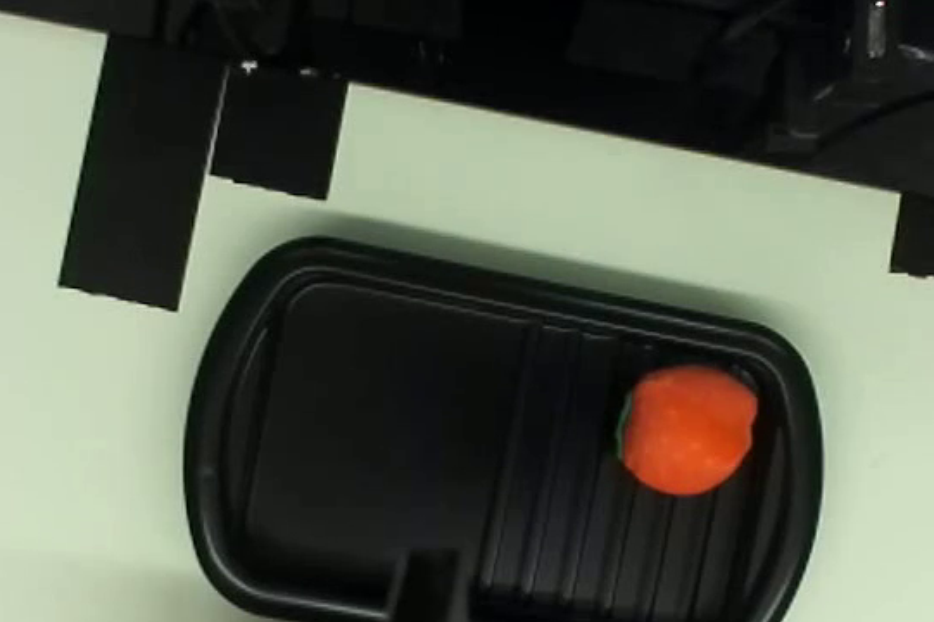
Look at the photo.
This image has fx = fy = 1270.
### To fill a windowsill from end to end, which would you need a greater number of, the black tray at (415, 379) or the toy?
The toy.

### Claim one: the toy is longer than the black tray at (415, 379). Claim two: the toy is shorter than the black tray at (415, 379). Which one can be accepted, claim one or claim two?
Claim two.

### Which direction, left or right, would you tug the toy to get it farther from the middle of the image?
Right.

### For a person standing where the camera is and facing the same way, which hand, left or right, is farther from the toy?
Left.

